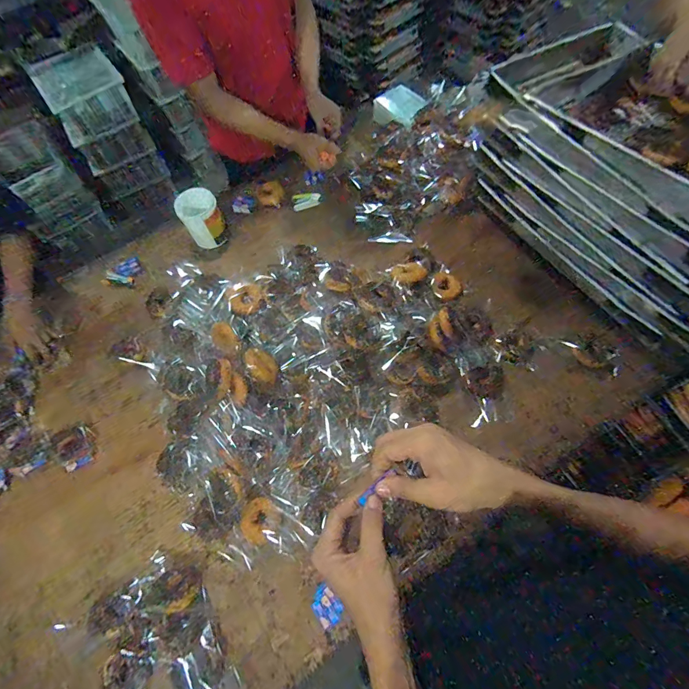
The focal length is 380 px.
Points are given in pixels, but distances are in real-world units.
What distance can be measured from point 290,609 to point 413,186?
1.042 metres

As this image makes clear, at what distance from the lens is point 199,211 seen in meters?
1.042

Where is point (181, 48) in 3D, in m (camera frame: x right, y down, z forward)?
(-0.391, -0.706, 0.950)

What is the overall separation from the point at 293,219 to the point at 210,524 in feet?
2.700

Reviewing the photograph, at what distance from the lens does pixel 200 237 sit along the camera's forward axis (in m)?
1.069

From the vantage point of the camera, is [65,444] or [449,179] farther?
[449,179]

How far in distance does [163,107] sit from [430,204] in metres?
0.744

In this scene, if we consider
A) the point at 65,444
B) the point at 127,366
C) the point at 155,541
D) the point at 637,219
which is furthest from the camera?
the point at 127,366

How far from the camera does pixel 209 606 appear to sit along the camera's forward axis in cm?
71.8

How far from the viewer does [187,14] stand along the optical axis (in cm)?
90.9

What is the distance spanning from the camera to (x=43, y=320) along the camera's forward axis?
96.8 centimetres

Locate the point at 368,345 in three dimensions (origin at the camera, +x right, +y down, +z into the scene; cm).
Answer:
(5.3, 0.4, 85.8)

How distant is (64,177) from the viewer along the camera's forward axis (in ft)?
3.311

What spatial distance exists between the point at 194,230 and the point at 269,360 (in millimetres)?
469

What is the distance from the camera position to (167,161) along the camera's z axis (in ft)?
3.554

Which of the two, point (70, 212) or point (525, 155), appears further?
point (70, 212)

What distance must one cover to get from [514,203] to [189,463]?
955 mm

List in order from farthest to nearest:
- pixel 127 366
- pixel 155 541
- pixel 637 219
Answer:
pixel 127 366, pixel 155 541, pixel 637 219

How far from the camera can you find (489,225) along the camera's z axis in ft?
3.295

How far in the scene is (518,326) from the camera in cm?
89.1

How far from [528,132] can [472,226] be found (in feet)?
0.835

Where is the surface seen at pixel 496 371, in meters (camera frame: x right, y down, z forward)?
(0.345, 0.062, 0.860)
